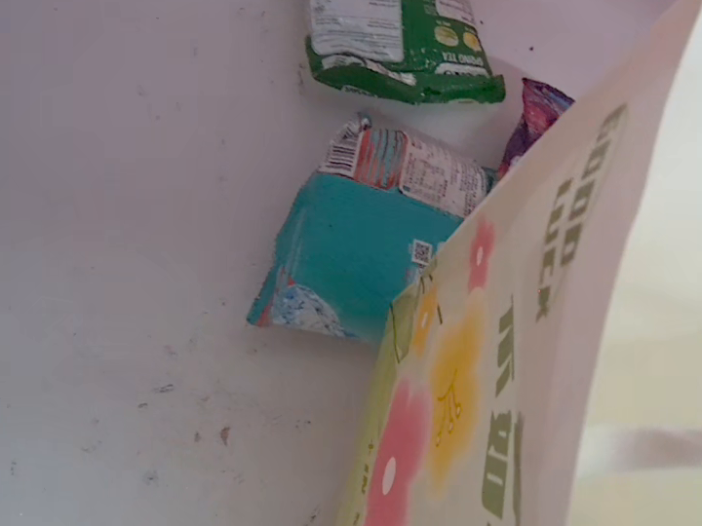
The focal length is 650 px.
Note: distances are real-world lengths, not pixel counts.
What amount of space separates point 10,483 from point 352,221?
180mm

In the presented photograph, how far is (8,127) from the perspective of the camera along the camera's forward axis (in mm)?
367

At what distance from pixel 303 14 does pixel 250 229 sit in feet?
0.466

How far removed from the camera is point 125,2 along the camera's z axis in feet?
1.325

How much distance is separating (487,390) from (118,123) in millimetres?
316

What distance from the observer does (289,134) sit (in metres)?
0.403

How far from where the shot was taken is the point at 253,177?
39.0 centimetres

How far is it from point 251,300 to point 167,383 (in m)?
0.055

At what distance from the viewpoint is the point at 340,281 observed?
1.115 ft

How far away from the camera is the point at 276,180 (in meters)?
0.392

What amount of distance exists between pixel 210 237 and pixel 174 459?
0.349ft

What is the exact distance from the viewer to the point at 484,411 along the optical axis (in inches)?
4.33

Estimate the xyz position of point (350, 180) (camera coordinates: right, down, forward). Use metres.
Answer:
(0.003, -0.040, 0.352)

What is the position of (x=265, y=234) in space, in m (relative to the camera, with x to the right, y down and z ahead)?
(-0.042, -0.015, 0.381)

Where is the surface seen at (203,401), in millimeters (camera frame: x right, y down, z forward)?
(-67, 64, 348)

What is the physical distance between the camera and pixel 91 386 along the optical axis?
33.9 centimetres

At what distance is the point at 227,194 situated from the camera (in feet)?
1.257
